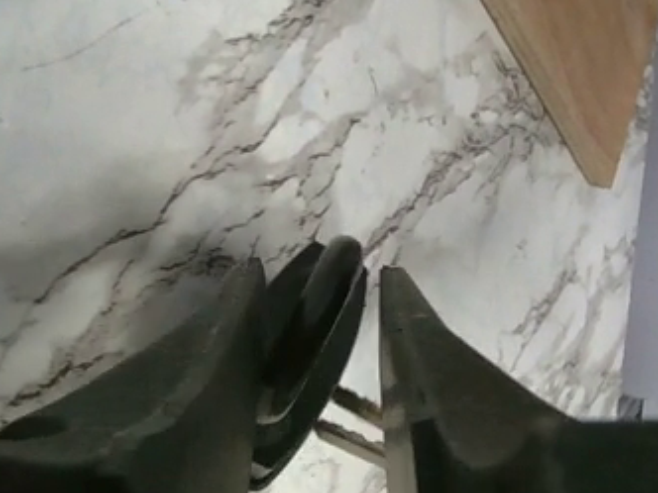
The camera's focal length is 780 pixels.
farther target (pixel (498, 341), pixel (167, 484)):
pixel (498, 341)
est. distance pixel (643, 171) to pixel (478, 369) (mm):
555
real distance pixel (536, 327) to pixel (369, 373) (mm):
187
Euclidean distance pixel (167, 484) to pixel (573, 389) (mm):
518
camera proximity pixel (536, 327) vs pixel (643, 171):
pixel (536, 327)
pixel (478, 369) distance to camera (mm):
95
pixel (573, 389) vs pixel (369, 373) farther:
pixel (573, 389)
